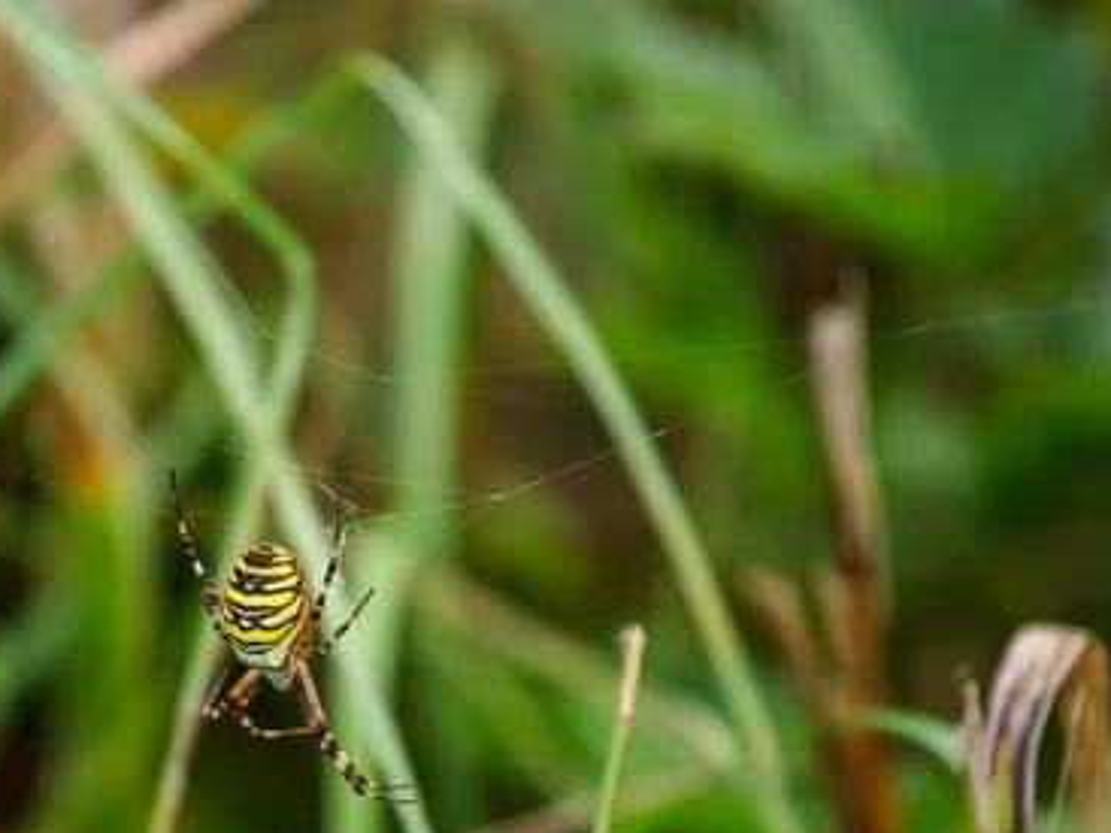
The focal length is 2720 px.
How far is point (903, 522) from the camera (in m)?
0.369
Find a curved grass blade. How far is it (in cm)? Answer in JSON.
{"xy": [679, 555], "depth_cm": 27.9}
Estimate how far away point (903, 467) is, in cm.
35.8
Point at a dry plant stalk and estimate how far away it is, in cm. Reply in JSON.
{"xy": [849, 637], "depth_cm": 28.4}
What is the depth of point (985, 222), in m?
0.344
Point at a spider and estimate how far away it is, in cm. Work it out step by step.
Position in the image: (280, 640)
Opposite edges: (174, 474), (367, 798)
Apparent size = sqrt((367 - 174)**2 + (798 - 474)**2) = 377 px
Real size ~ 3.6 cm
Distance from the camera = focal length * real size / apparent size = 2720 * 3.6 / 377 = 26.0 cm
